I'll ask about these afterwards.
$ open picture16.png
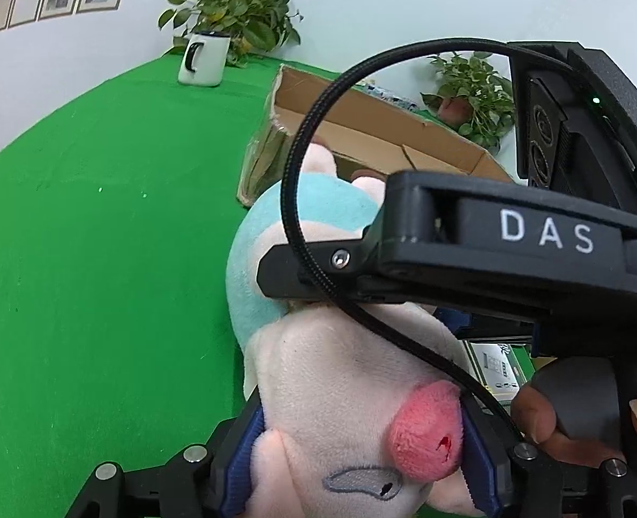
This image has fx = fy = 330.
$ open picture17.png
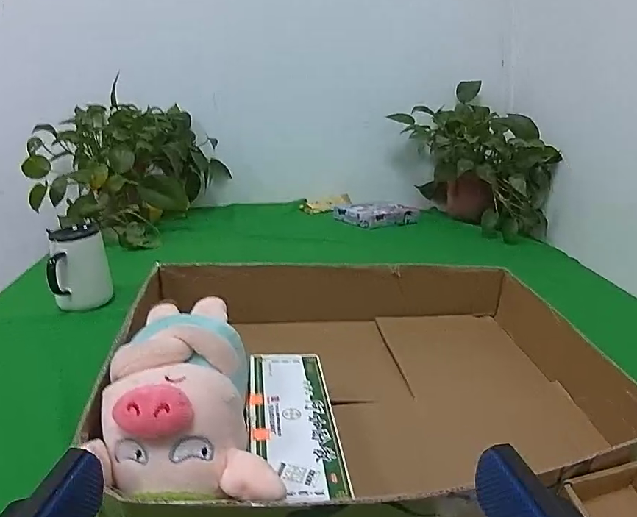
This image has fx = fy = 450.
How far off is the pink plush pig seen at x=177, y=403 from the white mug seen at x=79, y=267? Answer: Roughly 0.440 m in a straight line.
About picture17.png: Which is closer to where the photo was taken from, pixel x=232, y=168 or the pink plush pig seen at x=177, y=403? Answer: The pink plush pig seen at x=177, y=403.
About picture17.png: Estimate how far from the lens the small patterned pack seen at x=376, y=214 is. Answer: That's 1.077 m.
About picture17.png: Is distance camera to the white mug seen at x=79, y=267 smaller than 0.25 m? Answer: No
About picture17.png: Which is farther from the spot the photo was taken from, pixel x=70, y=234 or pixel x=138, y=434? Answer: Probably pixel x=70, y=234.
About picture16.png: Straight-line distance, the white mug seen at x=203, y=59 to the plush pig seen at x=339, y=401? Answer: It comes to 0.657 m.
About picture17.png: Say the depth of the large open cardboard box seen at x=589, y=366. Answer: The depth is 0.400 m.
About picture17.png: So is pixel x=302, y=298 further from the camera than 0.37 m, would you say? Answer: Yes
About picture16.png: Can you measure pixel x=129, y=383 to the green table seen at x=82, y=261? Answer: It's about 0.112 m.
